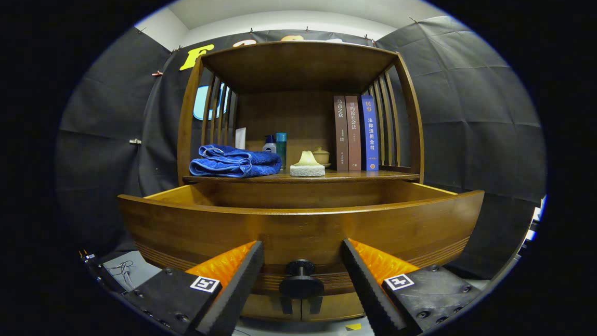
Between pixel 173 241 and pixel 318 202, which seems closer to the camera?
pixel 173 241

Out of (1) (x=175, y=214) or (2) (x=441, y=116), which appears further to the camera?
(2) (x=441, y=116)

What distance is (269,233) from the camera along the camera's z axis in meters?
0.136

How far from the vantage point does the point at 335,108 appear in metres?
0.497

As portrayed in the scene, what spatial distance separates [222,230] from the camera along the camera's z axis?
0.135 metres

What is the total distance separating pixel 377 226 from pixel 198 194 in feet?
1.110

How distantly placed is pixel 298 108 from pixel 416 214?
0.627 metres

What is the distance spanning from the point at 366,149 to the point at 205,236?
1.553ft

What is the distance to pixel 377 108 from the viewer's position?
519 mm

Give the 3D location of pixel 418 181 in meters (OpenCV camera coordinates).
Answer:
(0.261, 0.030, 0.304)

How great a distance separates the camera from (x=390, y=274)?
0.229 ft

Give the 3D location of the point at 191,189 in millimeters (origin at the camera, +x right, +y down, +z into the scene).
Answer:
(-219, 48, 295)

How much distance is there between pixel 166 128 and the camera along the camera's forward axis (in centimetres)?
93.4

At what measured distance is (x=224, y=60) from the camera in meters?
0.361

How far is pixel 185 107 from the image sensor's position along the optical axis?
314mm

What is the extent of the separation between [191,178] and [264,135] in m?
0.390
